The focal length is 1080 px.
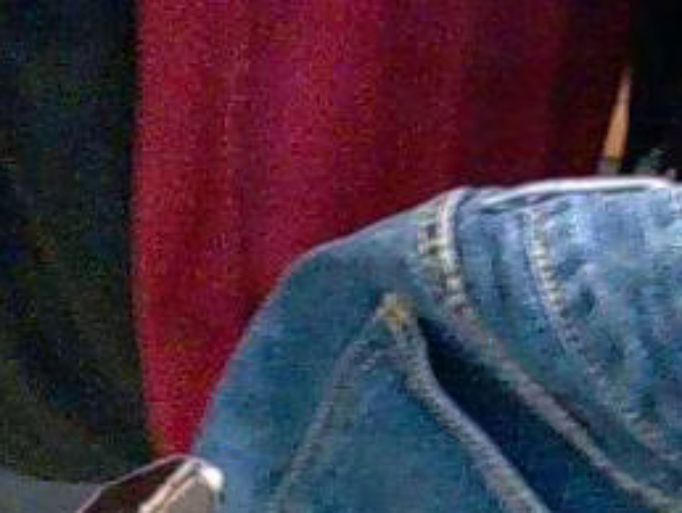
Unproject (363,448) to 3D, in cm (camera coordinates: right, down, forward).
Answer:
(0.6, 4.7, 26.2)

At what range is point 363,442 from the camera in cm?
26.1

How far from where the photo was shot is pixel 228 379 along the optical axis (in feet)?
0.94

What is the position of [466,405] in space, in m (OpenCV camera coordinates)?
(0.028, 0.033, 0.236)

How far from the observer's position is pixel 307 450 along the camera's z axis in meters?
0.28

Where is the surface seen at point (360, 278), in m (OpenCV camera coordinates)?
(0.005, 0.005, 0.245)

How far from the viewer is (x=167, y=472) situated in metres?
0.10

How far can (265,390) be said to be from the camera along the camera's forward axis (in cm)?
28.0

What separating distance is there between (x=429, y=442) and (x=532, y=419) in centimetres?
3.2

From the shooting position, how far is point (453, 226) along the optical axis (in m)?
0.22

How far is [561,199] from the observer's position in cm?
20.3

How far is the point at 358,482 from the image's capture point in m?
0.27

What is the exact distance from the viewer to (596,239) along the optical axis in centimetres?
19.4
